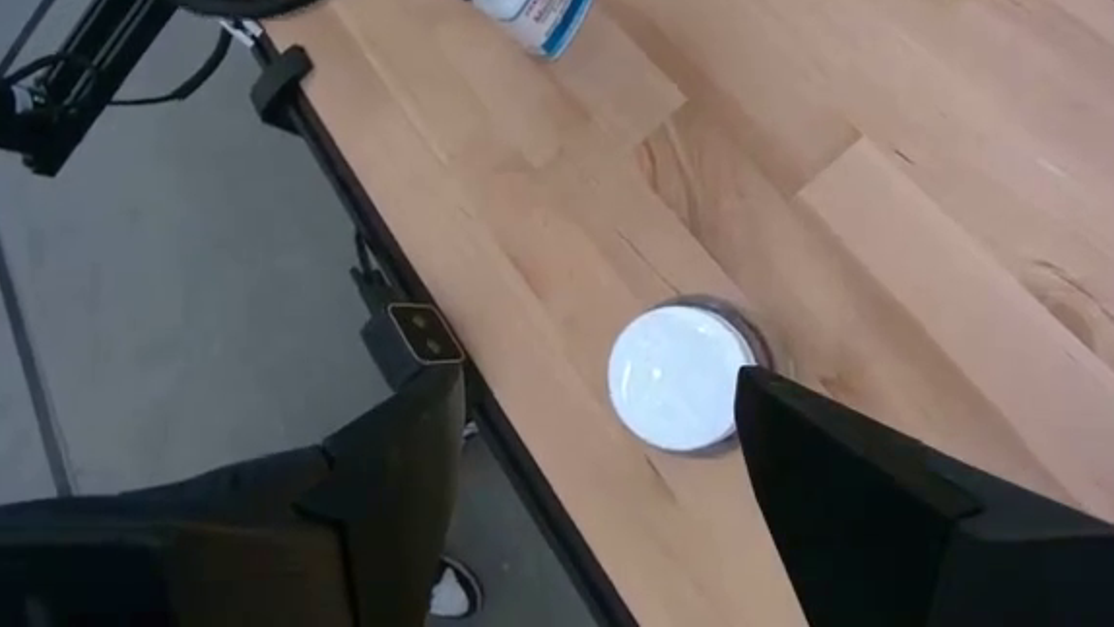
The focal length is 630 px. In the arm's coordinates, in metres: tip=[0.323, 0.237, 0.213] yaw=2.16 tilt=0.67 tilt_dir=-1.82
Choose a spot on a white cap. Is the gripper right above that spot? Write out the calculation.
White cap: pixel (680, 354)
Going straight down, the gripper lands at: (782, 368)
Gap right in the picture ≈ -0.019 m
Gap up in the picture ≈ 0.006 m
Picture right, in the arm's axes = (cos(yaw), sin(yaw)) = (cos(2.16), sin(2.16)) = (-0.556, 0.831)
Picture up, in the arm's axes = (-sin(yaw), cos(yaw)) = (-0.831, -0.556)
Move = gap right * picture right + gap up * picture up = -0.019 * (-0.556, 0.831) + 0.006 * (-0.831, -0.556) = (0.006, -0.019) m
Goal = tip + move = (0.323, 0.237) + (0.006, -0.019) = (0.329, 0.218) m
Distance to move = sqrt(0.006^2 + (-0.019)^2) = 0.01992 m
Lined up (within 0.02 m)? 0.01992 < 0.02, so yes
